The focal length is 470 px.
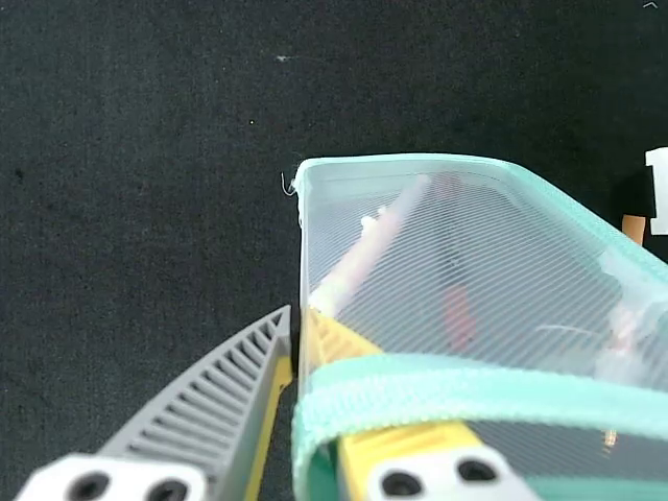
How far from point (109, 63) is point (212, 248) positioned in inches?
4.70

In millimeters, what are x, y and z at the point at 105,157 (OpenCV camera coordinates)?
(-123, -49, 270)

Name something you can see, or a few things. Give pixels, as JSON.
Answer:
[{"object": "pale pen", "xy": [365, 251]}]

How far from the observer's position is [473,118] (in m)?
0.27

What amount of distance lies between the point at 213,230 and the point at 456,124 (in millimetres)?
150

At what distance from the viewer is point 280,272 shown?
271 millimetres

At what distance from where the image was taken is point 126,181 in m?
0.27

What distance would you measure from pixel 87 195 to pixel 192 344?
104mm

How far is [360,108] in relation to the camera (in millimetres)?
268

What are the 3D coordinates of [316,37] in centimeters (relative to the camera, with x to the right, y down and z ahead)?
(-0.3, -11.6, 26.8)

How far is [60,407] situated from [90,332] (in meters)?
0.05

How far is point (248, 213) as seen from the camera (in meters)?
0.27

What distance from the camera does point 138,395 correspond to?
0.28m

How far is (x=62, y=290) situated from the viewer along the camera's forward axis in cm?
27.3

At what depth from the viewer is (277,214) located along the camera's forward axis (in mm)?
270
